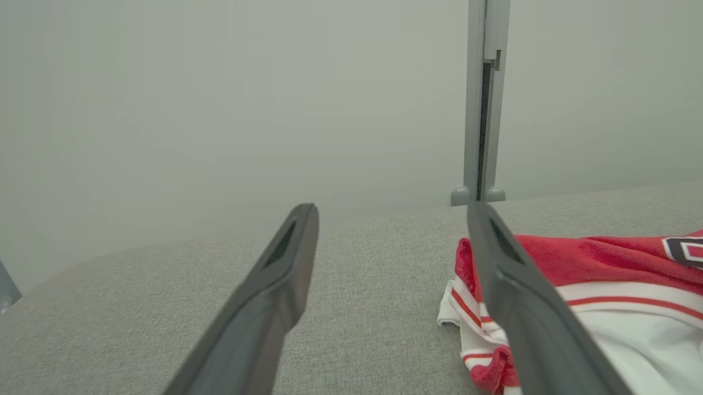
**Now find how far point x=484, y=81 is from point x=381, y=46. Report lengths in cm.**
19.6 cm.

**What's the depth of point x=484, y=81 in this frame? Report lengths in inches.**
25.7 in.

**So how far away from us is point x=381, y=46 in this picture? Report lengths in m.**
0.628 m.

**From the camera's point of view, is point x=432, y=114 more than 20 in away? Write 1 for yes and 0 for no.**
1

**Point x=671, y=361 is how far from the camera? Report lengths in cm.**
17.4 cm.

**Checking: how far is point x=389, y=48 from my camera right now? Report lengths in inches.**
24.8 in.

